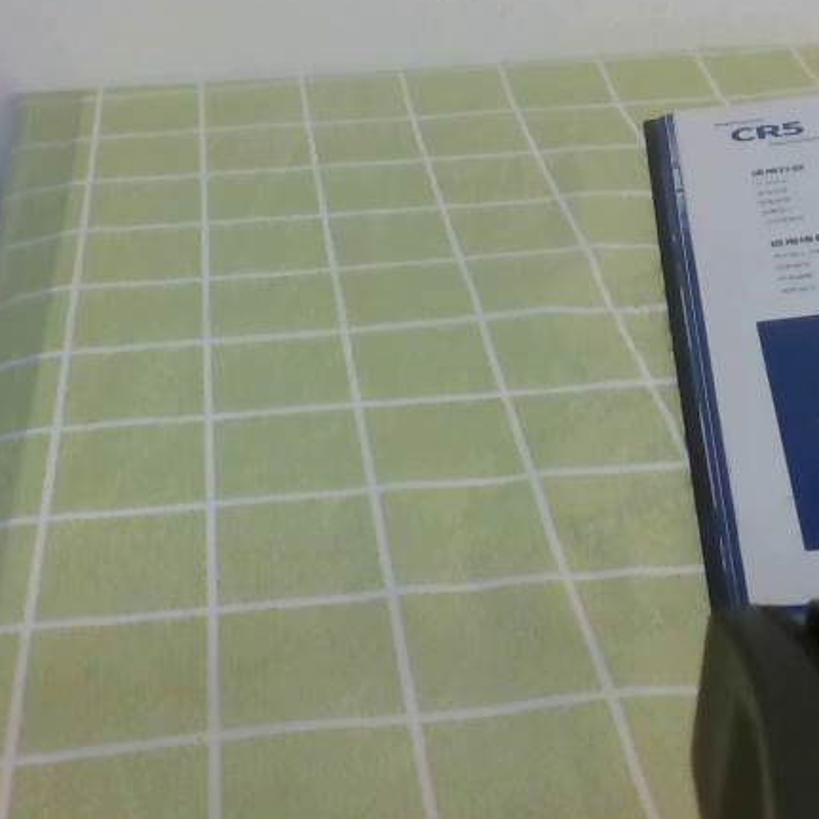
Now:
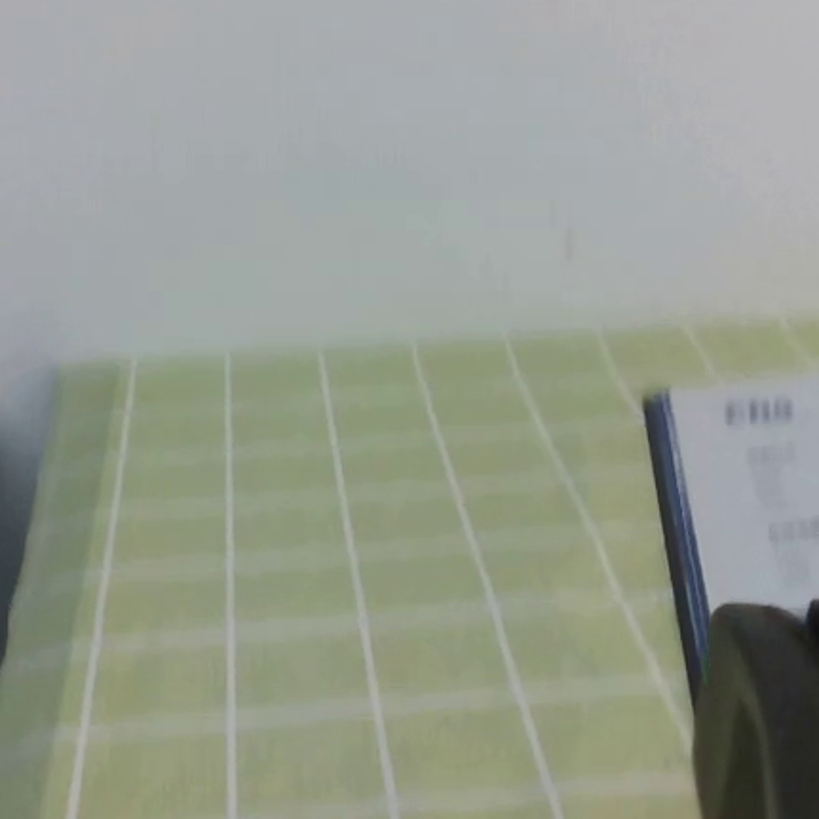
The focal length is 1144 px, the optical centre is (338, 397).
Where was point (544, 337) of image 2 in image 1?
[540, 63]
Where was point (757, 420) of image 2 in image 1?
[764, 142]
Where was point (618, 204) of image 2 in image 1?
out of view
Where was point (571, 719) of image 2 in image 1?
[557, 420]
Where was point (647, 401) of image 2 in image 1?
[648, 124]
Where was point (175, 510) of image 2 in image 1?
[148, 231]
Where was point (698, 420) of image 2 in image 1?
[701, 138]
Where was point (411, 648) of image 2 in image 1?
[394, 358]
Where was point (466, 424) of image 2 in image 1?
[455, 149]
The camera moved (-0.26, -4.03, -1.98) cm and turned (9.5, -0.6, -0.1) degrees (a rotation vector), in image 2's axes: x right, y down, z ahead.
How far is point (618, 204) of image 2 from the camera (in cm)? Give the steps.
Same point in image 1: out of view, so can't triangulate
Depth ≈ 62.5 cm
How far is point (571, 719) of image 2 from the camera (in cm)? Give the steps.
Same point in image 1: (557, 420)
Lens distortion: small
Corrected for the turn = (557, 420) rotated by (-9.5, 0.6, 0.1) degrees = (573, 613)
Parallax in y = 613 − 719 = -106 px
Pixels from centre = 613 − 397 = 216 px
Depth = (focal length × move down − pixels from centre × move ahead) / parallax = (1144 × (-4.03) − 216 × (-1.98)) / (-106) = (-4610.32 − (-427.68)) / (-106) = -4182.64 / (-106) = 39.5 cm
